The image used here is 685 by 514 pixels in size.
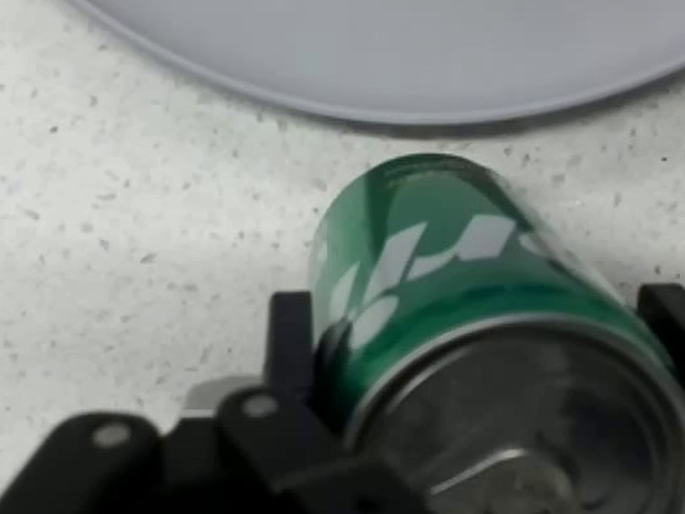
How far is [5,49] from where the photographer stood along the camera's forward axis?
0.230 metres

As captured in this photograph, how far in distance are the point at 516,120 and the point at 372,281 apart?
92mm

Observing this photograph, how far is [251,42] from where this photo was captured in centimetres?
22.0

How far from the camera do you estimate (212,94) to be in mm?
234

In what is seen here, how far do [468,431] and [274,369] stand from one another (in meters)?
0.030

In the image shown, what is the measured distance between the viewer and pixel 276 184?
0.242 metres

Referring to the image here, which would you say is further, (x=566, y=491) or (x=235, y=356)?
(x=235, y=356)

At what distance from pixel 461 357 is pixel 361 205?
0.070m

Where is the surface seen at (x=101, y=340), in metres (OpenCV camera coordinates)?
(-0.066, 0.023, 0.256)

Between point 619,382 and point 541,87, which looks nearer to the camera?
point 619,382

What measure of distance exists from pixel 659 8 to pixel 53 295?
0.546 ft

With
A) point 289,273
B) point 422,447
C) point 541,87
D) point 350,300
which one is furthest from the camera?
point 289,273

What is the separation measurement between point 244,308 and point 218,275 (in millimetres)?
11

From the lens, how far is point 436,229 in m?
0.171

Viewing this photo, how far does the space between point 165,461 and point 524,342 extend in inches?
2.13

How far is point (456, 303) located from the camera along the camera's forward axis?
143 millimetres

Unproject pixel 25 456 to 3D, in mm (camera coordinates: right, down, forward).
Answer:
(-90, 57, 267)

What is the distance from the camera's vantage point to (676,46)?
21.9cm

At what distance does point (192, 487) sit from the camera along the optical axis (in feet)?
0.379

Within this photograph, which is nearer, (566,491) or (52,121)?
(566,491)

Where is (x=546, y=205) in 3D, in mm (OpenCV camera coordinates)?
(52, -13, 244)

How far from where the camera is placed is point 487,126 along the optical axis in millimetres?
237

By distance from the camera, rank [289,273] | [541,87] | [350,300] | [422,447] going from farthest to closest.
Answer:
[289,273]
[541,87]
[350,300]
[422,447]
